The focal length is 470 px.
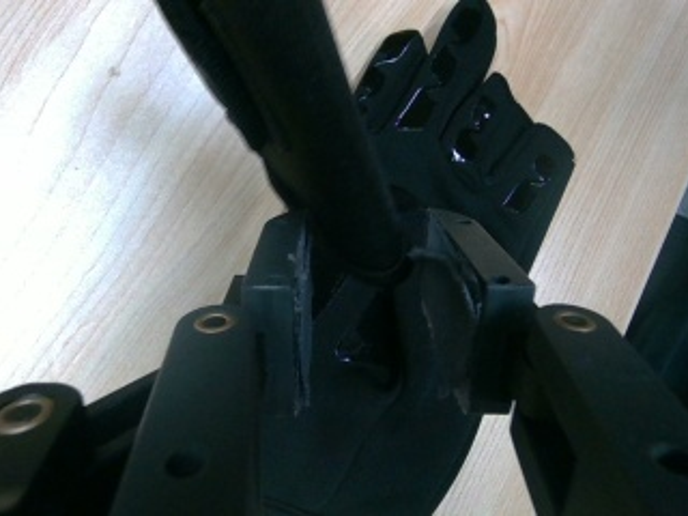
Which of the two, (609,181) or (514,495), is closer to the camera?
(514,495)

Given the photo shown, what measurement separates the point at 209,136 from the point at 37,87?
0.07 meters

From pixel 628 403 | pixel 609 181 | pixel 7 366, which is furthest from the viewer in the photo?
pixel 609 181

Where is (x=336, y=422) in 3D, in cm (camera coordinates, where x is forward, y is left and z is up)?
(14.9, 0.3, -5.3)

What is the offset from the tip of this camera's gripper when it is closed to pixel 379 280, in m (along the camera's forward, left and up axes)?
(0.023, -0.007, -0.011)

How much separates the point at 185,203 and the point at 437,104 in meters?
0.10

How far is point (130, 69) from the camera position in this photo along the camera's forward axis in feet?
0.59

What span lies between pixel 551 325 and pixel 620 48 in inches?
8.75

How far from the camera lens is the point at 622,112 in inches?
8.88

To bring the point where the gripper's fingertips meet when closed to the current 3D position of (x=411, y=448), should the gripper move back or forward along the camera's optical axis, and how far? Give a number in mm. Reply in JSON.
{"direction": "forward", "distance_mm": 48}

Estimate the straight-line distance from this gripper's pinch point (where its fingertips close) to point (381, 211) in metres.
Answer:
0.009

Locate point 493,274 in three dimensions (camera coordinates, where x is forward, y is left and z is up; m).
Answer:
(0.083, -0.026, -0.003)

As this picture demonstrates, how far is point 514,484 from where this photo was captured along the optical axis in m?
0.18

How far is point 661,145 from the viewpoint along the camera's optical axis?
22.7 centimetres

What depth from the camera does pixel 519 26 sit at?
0.731 ft

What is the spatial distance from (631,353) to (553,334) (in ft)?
0.04

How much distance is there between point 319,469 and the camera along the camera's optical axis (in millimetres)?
146

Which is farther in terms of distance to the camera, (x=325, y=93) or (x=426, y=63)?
(x=426, y=63)

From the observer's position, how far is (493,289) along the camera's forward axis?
0.259ft

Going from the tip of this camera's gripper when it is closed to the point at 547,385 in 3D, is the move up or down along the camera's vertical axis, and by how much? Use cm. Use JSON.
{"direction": "down", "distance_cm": 2.4}

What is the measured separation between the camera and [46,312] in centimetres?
15.7

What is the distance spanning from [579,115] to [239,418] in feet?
0.73

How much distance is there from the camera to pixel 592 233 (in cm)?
20.9

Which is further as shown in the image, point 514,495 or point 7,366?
point 514,495

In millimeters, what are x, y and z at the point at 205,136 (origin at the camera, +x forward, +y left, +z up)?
(181, 54, 47)

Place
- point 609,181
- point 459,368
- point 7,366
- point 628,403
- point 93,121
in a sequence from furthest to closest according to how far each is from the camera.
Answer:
1. point 609,181
2. point 93,121
3. point 7,366
4. point 459,368
5. point 628,403
